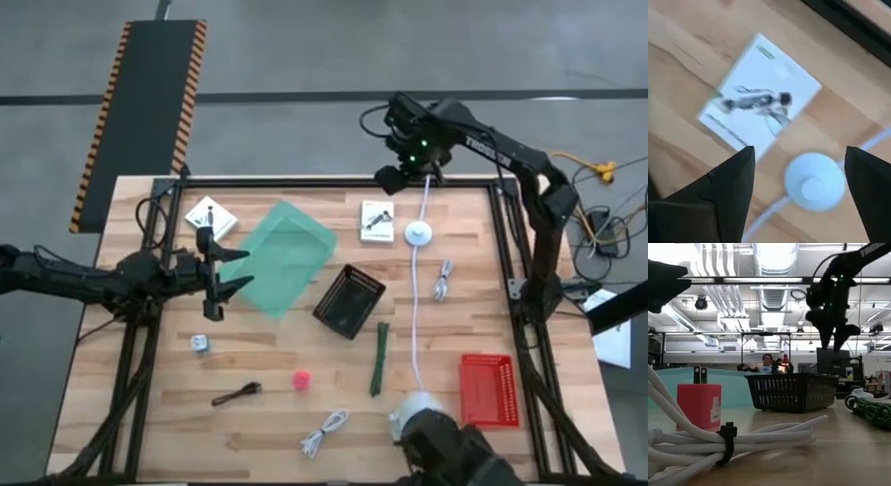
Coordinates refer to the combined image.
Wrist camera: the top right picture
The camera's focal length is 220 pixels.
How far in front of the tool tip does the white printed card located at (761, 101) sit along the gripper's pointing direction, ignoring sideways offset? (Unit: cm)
13.0 centimetres

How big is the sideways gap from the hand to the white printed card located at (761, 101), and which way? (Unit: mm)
left by 34 millimetres

